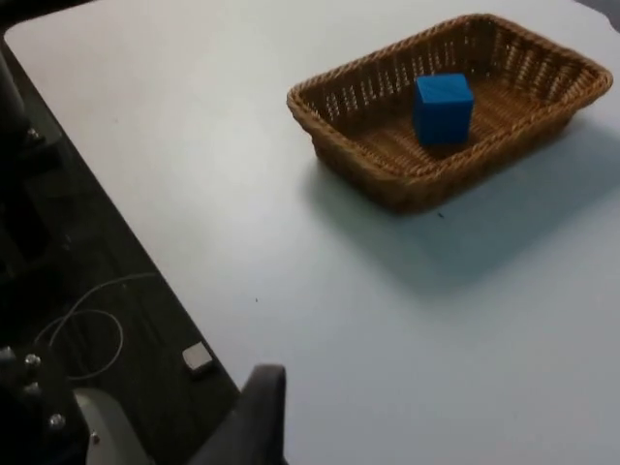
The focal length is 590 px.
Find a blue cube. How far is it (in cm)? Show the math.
Location: (444, 97)
Edge pixels: (443, 75), (443, 142)
Size in pixels = 142 - 75 = 67 px
Physical size ≈ 6.8 cm
Distance = focal length * physical size / size in pixels = 590 * 6.8 / 67 = 59.9 cm
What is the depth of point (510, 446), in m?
0.402
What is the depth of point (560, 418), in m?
0.415
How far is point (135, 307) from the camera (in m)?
1.497
